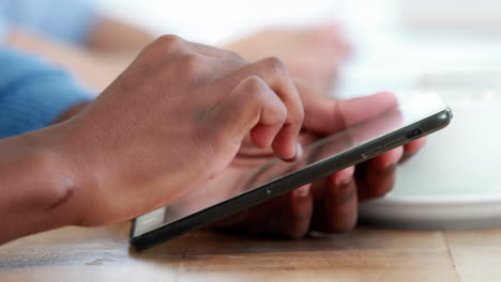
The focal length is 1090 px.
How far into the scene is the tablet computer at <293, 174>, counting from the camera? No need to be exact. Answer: 58 cm
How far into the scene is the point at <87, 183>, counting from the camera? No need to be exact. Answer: 55 cm
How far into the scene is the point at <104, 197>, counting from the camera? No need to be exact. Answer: 56 cm
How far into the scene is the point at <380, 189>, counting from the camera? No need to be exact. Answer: 65 cm
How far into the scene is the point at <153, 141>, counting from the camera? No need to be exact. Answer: 57 cm
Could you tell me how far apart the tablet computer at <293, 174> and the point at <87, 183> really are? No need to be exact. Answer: 11 cm
